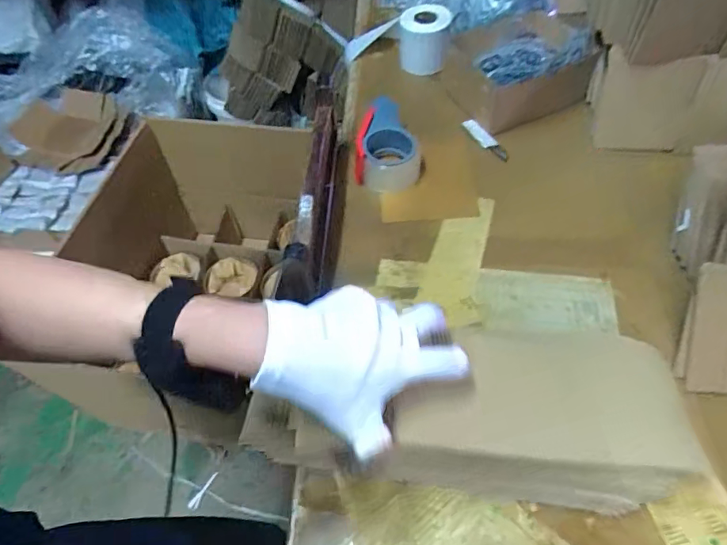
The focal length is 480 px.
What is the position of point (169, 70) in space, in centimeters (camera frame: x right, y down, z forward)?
(-62.5, -65.3, 155.5)

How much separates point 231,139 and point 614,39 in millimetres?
680

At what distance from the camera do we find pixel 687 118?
27.43 inches

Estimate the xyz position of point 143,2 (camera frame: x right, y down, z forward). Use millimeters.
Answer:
(-755, -926, 1655)

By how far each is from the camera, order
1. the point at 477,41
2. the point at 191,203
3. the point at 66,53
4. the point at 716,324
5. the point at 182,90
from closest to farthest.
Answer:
the point at 716,324
the point at 477,41
the point at 191,203
the point at 182,90
the point at 66,53

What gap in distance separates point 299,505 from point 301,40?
3.772 feet

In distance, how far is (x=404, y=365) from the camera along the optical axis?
357mm

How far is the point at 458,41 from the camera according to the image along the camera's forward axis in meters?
0.842

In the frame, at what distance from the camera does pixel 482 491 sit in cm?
46.7

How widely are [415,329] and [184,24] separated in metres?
1.724

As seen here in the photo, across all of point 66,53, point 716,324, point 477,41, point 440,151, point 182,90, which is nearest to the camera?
point 716,324

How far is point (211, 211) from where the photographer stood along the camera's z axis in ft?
3.736

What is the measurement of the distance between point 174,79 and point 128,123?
0.663 ft

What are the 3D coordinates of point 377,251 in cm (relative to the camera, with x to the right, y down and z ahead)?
(1.9, -2.9, 67.0)

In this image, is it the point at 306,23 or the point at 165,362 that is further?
the point at 306,23

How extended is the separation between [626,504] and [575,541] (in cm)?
5.7

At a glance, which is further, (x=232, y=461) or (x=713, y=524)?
(x=232, y=461)

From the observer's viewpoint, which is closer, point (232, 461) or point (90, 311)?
point (90, 311)

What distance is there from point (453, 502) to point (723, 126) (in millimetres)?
635

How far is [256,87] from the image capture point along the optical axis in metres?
1.435

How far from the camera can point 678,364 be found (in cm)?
53.6

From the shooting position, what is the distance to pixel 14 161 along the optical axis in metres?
1.653

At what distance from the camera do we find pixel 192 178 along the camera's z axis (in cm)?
106.7
